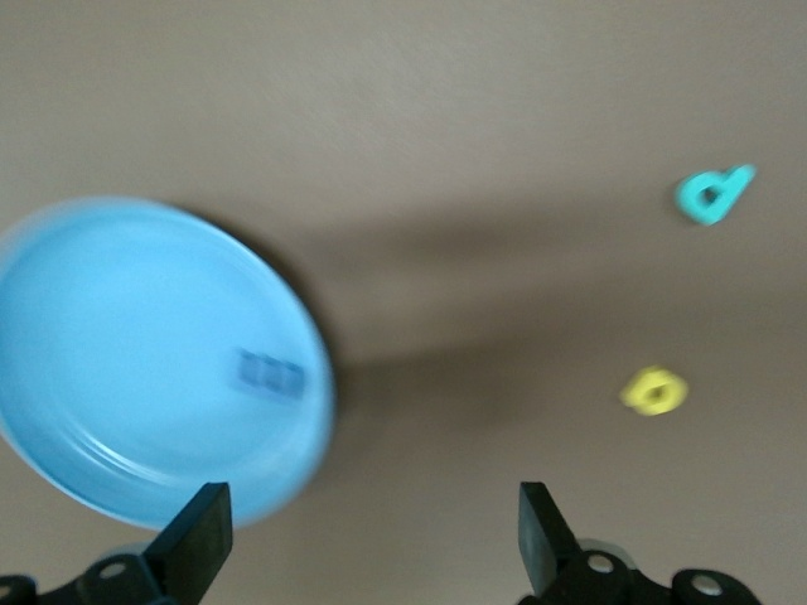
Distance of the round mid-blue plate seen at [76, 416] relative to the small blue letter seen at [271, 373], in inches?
5.0
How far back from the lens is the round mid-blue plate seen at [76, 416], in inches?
11.6
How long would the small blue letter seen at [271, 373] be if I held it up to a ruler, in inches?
1.6
